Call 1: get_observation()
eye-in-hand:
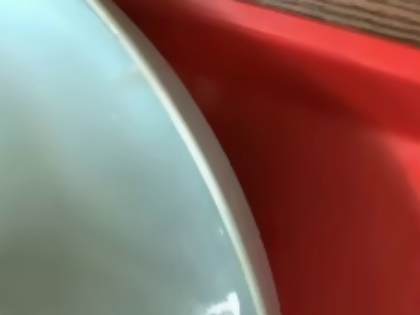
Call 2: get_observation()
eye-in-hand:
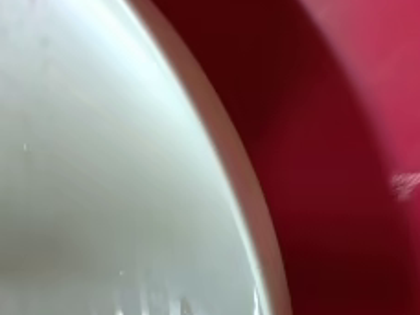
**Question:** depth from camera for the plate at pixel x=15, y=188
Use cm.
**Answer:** The z-distance from the camera to the plate at pixel x=15, y=188 is 13.2 cm.

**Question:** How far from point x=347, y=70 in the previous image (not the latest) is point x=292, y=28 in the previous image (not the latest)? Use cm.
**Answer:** distance from point x=292, y=28 in the previous image (not the latest) to point x=347, y=70 in the previous image (not the latest) is roughly 1.2 cm

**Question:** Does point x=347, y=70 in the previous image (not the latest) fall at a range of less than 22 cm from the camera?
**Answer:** Yes

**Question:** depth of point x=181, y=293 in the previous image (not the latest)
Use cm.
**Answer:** The range from the camera to point x=181, y=293 in the previous image (not the latest) is 11.5 cm.

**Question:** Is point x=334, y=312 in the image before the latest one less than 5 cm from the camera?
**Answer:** No

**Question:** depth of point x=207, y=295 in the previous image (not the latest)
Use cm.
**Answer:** The distance from the camera to point x=207, y=295 in the previous image (not the latest) is 11.1 cm.

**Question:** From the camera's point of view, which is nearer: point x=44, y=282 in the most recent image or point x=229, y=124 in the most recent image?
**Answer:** Point x=44, y=282 in the most recent image and point x=229, y=124 in the most recent image differ in depth, and the closer of them is point x=229, y=124 in the most recent image.

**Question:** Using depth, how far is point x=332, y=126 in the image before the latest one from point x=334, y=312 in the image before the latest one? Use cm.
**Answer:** The distance from point x=332, y=126 in the image before the latest one to point x=334, y=312 in the image before the latest one is 3.8 cm.

